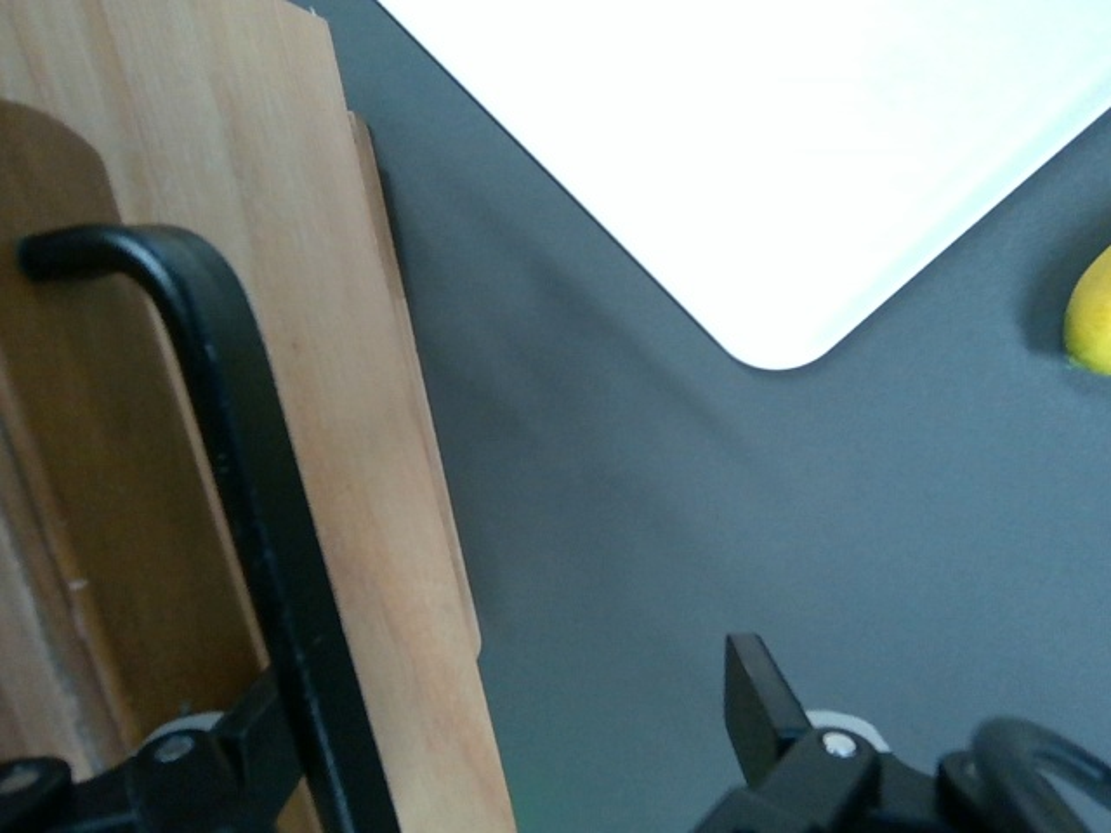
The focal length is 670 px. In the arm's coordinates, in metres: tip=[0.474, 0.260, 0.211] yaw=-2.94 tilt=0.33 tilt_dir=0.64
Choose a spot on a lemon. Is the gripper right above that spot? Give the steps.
Lemon: pixel (1078, 346)
Going straight down, the gripper lands at: (672, 404)
Offset right in the image ≈ 0.176 m
Offset up in the image ≈ 0.043 m
Image right, in the arm's axes = (cos(yaw), sin(yaw)) = (cos(-2.94), sin(-2.94)) = (-0.980, -0.200)
Image up, in the arm's axes = (-sin(yaw), cos(yaw)) = (0.200, -0.980)
Move = offset right × image right + offset up × image up = 0.176 × (-0.980, -0.200) + 0.043 × (0.200, -0.980) = (-0.164, -0.077) m
New position = tip + move = (0.474, 0.260) + (-0.164, -0.077) = (0.310, 0.183) m
Distance to move = √((-0.164)² + (-0.077)²) = 0.181 m
Lined up (within 0.02 m)? 0.181 ≥ 0.02, so no
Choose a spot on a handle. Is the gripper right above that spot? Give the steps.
Handle: pixel (183, 273)
Going straight down, the gripper lands at: (672, 404)
Offset right in the image ≈ -0.035 m
Offset up in the image ≈ 0.089 m
Image right, in the arm's axes = (cos(yaw), sin(yaw)) = (cos(-2.94), sin(-2.94)) = (-0.980, -0.200)
Image up, in the arm's axes = (-sin(yaw), cos(yaw)) = (0.200, -0.980)
Move = offset right × image right + offset up × image up = -0.035 × (-0.980, -0.200) + 0.089 × (0.200, -0.980) = (0.052, -0.080) m
New position = tip + move = (0.474, 0.260) + (0.052, -0.080) = (0.526, 0.180) m
Distance to move = √(0.052² + (-0.080)²) = 0.095 m
Lined up (within 0.02 m)? 0.095 ≥ 0.02, so no
